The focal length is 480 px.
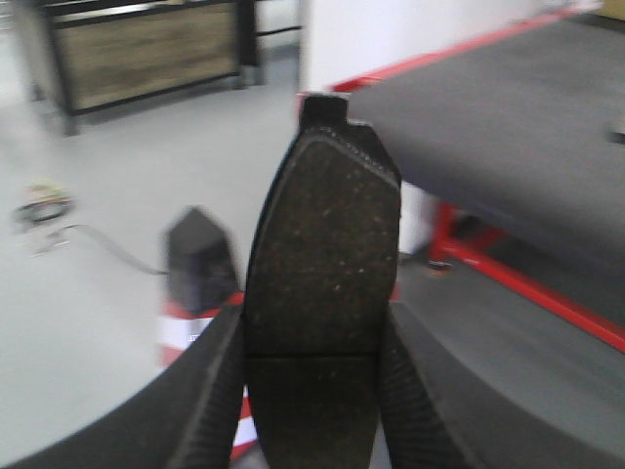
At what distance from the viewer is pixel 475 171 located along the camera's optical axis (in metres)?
0.726

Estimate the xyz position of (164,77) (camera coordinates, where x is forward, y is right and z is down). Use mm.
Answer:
(2786, -840, -814)

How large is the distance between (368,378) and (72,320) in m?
1.624

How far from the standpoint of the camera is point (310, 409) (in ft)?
0.404

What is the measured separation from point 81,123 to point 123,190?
79.1 centimetres

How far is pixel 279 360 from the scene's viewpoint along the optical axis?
119mm

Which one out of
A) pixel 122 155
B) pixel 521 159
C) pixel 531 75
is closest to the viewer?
pixel 521 159

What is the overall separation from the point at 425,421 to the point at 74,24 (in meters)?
2.740

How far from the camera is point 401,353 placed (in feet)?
0.318

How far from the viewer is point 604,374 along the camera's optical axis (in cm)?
141.8

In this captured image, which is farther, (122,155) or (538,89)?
(122,155)

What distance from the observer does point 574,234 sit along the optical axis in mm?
627

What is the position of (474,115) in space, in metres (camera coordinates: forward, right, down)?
(0.849, 0.287, -0.181)

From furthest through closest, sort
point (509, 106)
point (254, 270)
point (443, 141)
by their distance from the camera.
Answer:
1. point (509, 106)
2. point (443, 141)
3. point (254, 270)

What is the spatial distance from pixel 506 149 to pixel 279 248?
720 millimetres

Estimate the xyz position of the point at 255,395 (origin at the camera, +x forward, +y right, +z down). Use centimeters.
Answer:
(12.1, -1.4, 4.4)

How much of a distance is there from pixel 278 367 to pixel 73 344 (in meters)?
1.544

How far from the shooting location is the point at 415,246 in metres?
1.655

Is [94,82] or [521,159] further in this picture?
[94,82]

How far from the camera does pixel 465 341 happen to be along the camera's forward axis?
150.8cm

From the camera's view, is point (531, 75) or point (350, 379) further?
point (531, 75)

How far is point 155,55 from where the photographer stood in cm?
268.8

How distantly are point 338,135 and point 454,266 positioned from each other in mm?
1748
